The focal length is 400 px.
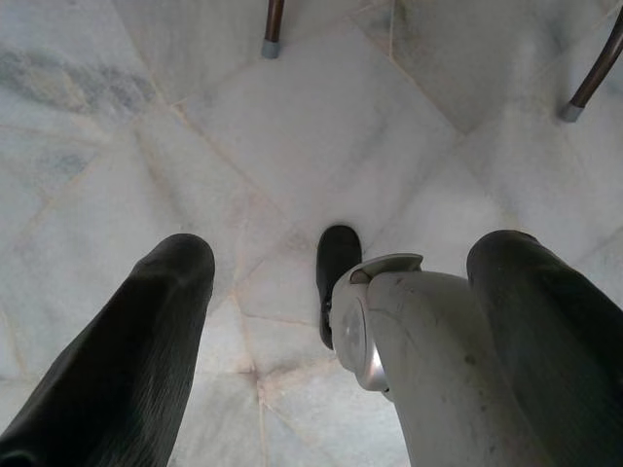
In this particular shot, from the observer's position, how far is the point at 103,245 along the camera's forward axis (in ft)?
1.930

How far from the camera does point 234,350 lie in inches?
23.60

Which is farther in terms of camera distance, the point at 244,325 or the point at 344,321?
the point at 244,325

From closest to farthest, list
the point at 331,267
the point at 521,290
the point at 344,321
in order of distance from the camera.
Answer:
1. the point at 521,290
2. the point at 344,321
3. the point at 331,267

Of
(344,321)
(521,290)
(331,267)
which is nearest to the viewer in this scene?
(521,290)

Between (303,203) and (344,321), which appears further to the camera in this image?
(303,203)

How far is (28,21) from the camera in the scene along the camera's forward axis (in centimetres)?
56.2

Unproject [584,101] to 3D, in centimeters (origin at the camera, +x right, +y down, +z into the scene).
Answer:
(38.7, -18.8, 56.6)

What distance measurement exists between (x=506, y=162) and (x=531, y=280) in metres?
0.583

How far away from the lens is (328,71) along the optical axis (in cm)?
57.2

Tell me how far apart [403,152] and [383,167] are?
0.038 m

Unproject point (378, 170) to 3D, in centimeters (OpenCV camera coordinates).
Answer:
(9.3, -9.1, 58.5)

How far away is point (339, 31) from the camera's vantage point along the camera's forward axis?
568mm

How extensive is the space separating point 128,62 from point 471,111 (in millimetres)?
505

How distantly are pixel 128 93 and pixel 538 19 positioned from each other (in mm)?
608

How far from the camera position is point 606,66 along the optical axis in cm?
52.7

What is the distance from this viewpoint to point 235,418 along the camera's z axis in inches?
23.83

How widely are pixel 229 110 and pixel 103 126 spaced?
18.5 cm

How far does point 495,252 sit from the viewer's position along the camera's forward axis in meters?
0.092

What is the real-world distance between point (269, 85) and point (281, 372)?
42.6 centimetres

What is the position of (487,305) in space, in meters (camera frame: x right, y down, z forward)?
(0.040, 0.017, 0.092)

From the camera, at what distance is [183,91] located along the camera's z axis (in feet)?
1.874
